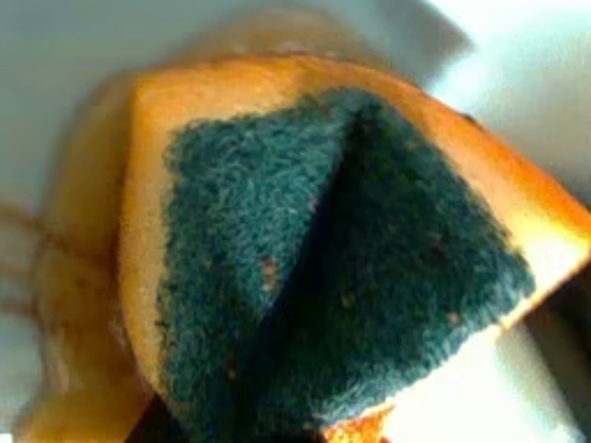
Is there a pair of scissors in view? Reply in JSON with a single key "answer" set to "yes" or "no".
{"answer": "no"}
What distance separates the sponge near (333, 268) from the camera? Measure in millimeters. Reply in plain English.
The camera is 83 millimeters from the sponge near (333, 268).
If you measured straight from the surface at (322, 356) to the sponge near (333, 268) with a ruler, what would you get? Measure in millimeters. Reply in plain English.
9 millimeters
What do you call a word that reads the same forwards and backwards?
A word that reads the same both ways is called a palindrome.
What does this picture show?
It is a blurry close-up of what looks like an orange sponge with a dark green scouring side, resting on a pale surface with brownish stains or liquid.
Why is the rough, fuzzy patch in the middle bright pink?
The rough patch is not pink; it is dark green.
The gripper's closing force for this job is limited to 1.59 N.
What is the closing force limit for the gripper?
The gripper's closing force is limited to 1.59 N.
